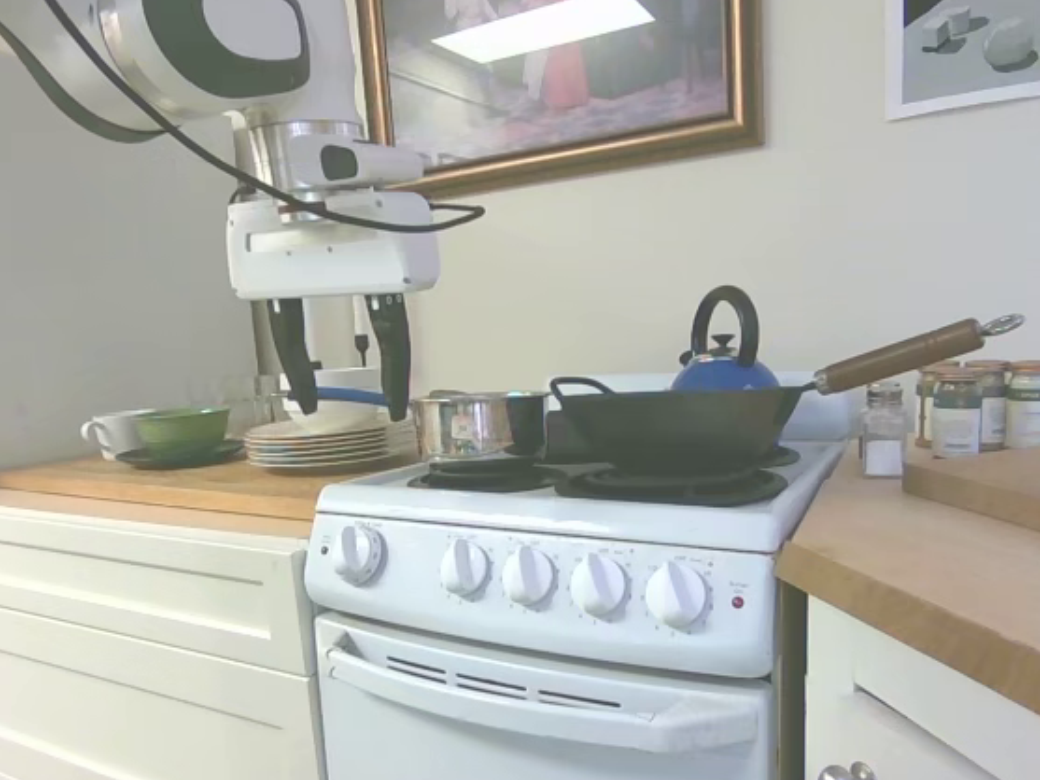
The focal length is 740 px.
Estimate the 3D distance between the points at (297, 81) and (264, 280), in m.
0.17
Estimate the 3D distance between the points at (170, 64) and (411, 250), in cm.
17.9
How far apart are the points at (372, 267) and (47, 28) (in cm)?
24.5
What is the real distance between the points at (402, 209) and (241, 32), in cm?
14.1
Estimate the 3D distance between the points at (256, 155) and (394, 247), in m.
0.13
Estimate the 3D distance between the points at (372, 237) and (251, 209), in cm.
12.7
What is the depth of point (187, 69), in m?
0.44
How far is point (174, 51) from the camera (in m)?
0.44
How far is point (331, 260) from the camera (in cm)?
56.5
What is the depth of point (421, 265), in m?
0.54
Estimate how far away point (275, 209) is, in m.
0.58
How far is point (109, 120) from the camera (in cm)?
50.6
